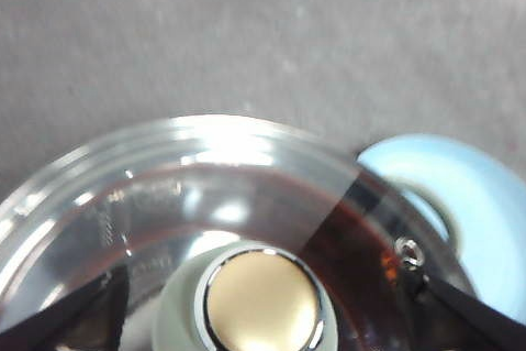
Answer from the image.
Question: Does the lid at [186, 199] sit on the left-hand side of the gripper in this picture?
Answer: yes

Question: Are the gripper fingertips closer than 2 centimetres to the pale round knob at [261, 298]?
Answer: no

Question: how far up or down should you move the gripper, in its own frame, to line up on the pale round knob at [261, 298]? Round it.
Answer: down 3 centimetres

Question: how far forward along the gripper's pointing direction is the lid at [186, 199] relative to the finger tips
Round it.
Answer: ~15 centimetres

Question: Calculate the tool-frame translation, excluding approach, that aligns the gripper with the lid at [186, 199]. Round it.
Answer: left 4 centimetres, down 4 centimetres

